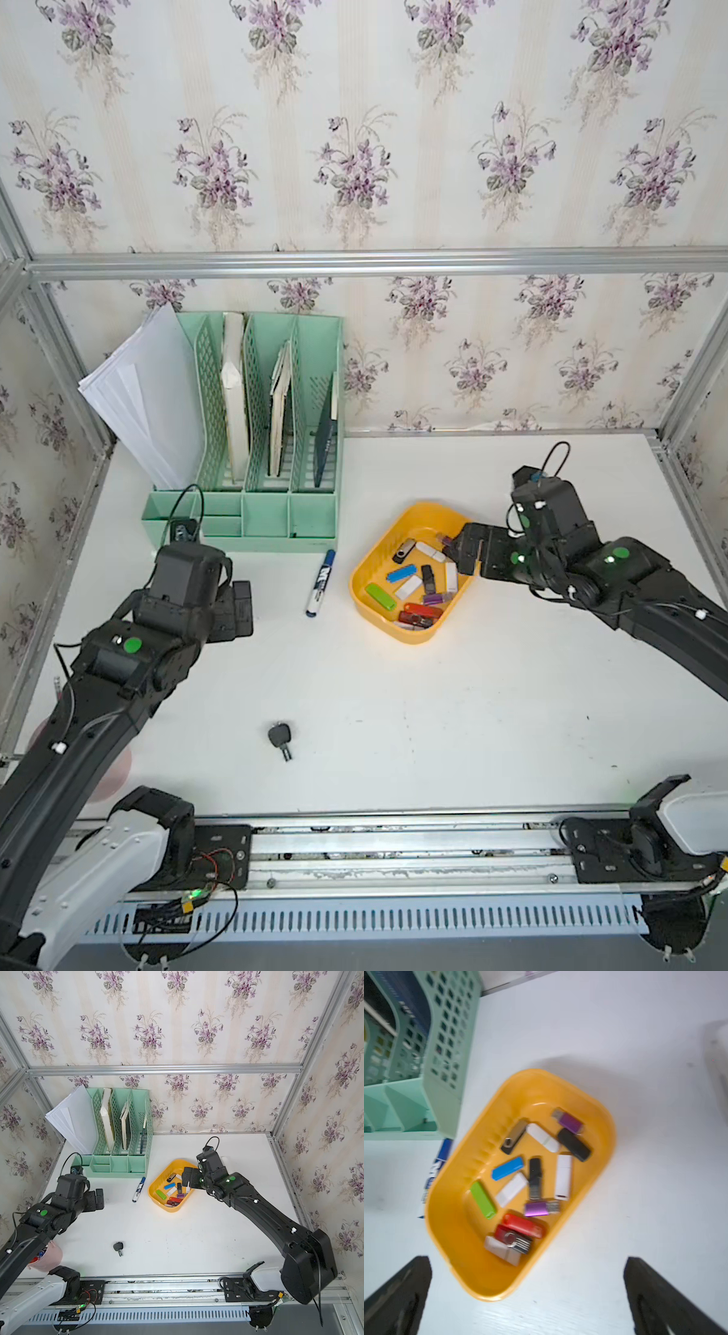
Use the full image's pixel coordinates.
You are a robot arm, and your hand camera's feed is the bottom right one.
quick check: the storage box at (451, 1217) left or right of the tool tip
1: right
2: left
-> 2
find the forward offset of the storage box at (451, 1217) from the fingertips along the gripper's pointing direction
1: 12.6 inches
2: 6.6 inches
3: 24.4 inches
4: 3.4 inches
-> 2
